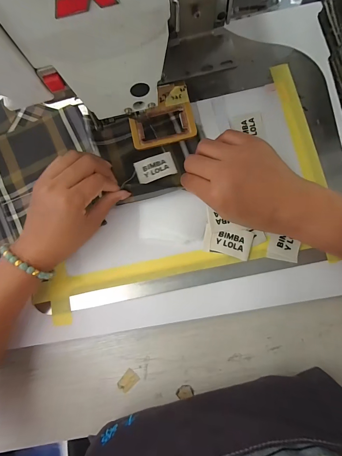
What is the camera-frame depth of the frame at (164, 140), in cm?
32.3
